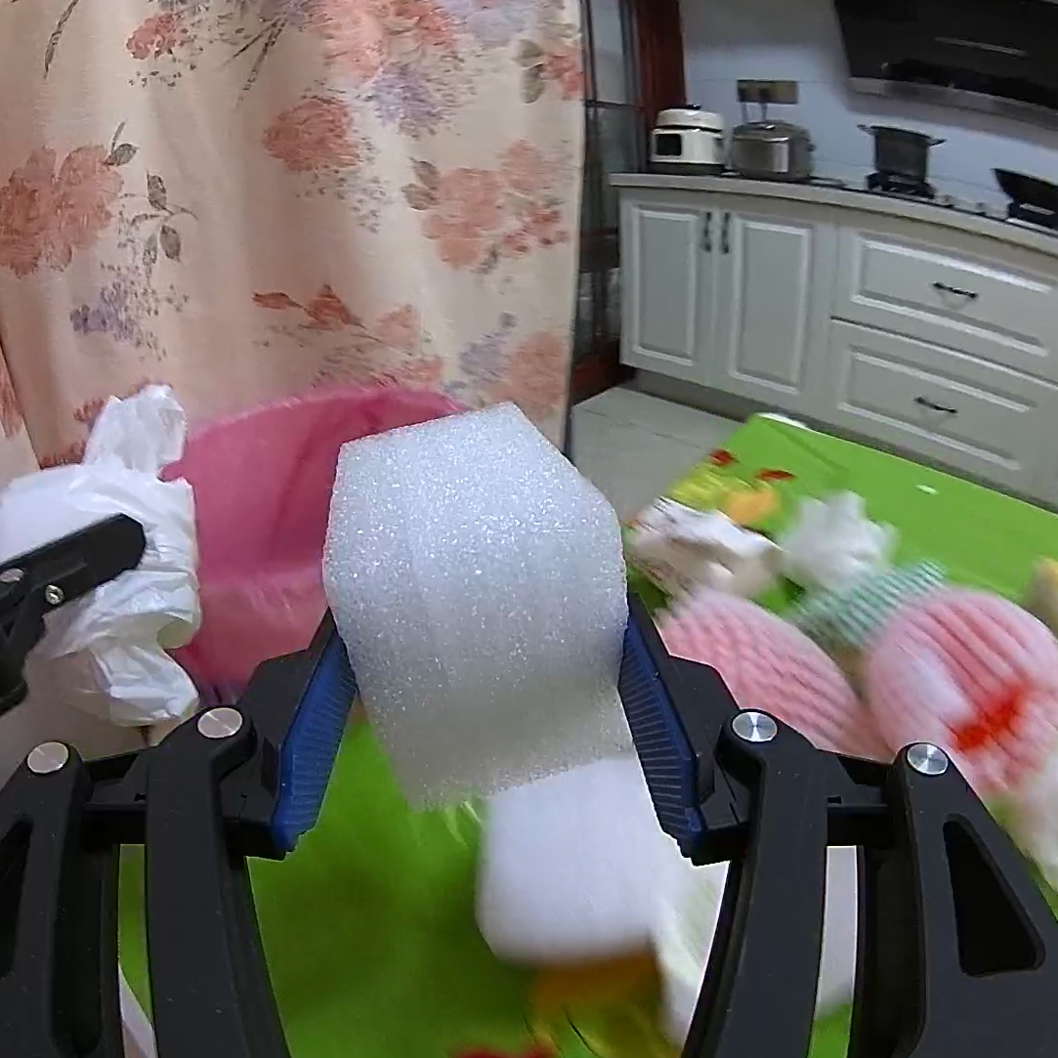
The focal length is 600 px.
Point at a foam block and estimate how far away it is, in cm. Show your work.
Location: (473, 559)
Opposite edges: (343, 637), (624, 567)
Apparent size = √((624 - 343)² + (637 - 567)²) = 290 px
Real size ≈ 5.3 cm
Distance from the camera = focal length × real size / apparent size = 600 × 5.3 / 290 = 11.0 cm
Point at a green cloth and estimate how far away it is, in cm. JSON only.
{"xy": [381, 964], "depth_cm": 16.1}
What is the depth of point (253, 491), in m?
0.447
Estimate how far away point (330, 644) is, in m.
0.100
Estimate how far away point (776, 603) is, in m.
0.308
